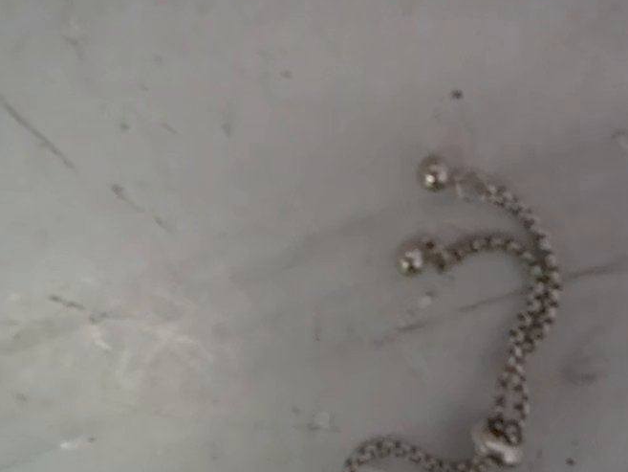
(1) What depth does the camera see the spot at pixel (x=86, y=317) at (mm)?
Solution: about 104 millimeters
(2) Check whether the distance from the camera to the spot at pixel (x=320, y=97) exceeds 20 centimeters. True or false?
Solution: false
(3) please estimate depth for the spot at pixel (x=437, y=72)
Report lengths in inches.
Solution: about 3.6 inches
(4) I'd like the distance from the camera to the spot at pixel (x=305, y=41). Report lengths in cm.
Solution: about 9.2 centimeters
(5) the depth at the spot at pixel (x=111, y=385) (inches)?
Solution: about 4.2 inches
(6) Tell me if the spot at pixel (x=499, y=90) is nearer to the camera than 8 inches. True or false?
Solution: true
